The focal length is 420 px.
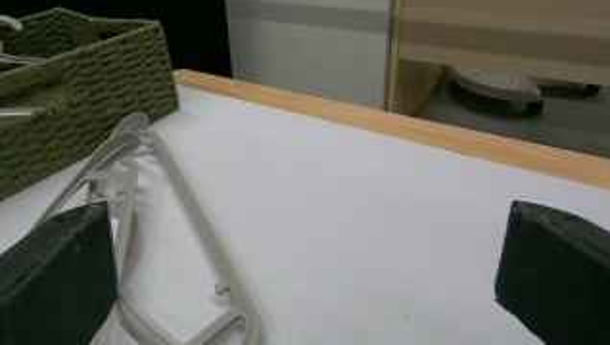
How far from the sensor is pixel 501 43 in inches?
53.16

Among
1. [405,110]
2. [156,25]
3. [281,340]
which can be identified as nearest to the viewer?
[281,340]

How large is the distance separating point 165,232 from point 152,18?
1292mm

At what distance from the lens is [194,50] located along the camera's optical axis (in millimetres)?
1597

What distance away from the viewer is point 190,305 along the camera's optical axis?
295 millimetres

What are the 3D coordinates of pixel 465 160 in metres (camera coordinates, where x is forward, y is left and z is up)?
(0.442, -0.162, 0.012)

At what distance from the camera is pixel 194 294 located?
30.4cm

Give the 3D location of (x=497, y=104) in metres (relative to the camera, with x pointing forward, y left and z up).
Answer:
(1.876, -0.820, 0.289)

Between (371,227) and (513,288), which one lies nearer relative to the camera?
(513,288)

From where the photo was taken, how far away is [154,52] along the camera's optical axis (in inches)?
20.67

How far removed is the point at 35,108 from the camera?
43.3 centimetres

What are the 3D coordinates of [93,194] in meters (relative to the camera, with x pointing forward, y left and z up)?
(0.403, 0.214, -0.022)

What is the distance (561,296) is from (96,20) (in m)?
0.675

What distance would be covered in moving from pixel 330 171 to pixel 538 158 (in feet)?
0.714

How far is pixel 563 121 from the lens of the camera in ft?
5.650

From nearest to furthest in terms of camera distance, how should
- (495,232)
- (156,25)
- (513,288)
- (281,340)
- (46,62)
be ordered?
(513,288), (281,340), (495,232), (46,62), (156,25)

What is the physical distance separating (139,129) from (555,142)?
1.556 m

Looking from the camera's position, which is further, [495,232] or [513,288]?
[495,232]

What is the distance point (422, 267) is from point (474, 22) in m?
1.251

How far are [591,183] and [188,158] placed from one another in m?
0.407

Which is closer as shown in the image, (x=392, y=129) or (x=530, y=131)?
(x=392, y=129)

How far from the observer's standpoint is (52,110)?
0.435m

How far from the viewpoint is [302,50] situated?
1.683 m
